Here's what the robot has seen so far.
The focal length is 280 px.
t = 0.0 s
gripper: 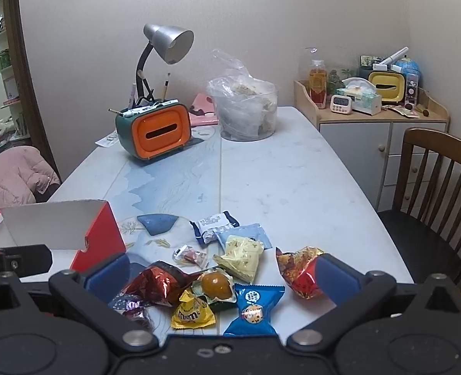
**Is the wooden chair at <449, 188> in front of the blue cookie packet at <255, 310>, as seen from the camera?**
No.

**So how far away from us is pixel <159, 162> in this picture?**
80.6 cm.

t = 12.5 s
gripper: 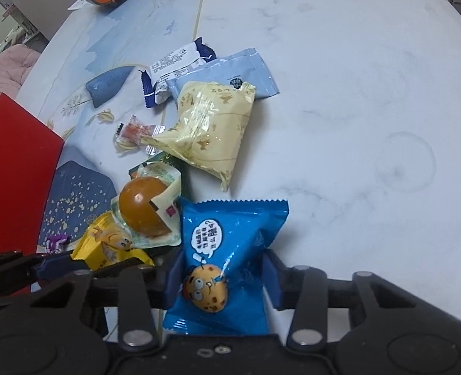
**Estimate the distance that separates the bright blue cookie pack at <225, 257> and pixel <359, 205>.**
9.1 cm.

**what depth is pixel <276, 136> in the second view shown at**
20.7 cm.

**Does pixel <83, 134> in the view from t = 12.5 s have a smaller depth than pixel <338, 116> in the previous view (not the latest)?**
Yes.

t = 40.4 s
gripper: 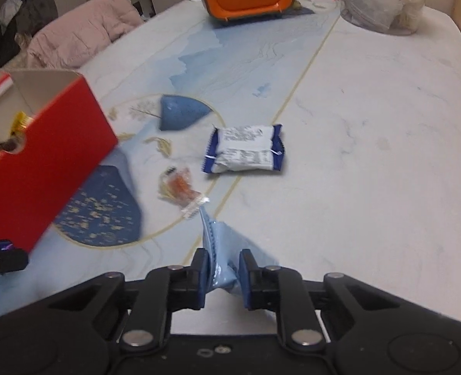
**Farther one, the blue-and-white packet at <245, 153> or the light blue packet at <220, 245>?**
The blue-and-white packet.

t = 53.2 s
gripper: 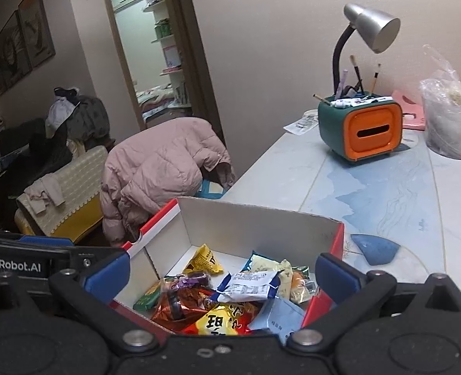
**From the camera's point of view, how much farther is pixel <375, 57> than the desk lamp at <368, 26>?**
26.0 cm.

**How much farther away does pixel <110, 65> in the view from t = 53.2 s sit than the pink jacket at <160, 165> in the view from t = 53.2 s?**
80.5 cm.

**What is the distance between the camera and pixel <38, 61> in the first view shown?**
107.8 cm.

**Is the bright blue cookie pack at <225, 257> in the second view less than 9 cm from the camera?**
No.

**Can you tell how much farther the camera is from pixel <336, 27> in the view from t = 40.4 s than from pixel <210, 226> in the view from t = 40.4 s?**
33.0 cm.

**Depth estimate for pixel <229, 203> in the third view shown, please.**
27.4 cm.

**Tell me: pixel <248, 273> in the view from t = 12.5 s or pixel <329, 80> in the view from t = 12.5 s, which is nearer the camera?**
Pixel <248, 273> in the view from t = 12.5 s.

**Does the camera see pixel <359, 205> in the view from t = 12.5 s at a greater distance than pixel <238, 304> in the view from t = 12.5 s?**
Yes.

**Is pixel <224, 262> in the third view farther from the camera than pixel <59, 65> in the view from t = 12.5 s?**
No.

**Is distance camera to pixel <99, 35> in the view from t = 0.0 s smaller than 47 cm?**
No.

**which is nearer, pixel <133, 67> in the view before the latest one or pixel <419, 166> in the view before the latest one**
Pixel <419, 166> in the view before the latest one.

